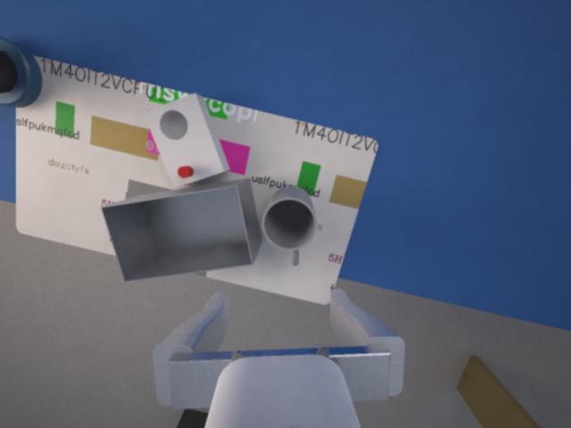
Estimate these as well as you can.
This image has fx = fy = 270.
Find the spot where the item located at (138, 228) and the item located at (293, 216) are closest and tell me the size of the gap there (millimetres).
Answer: 22
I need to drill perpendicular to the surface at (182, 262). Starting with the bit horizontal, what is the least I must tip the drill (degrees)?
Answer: 0
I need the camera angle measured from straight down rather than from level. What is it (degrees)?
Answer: 14
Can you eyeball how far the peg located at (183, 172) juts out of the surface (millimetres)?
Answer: 17
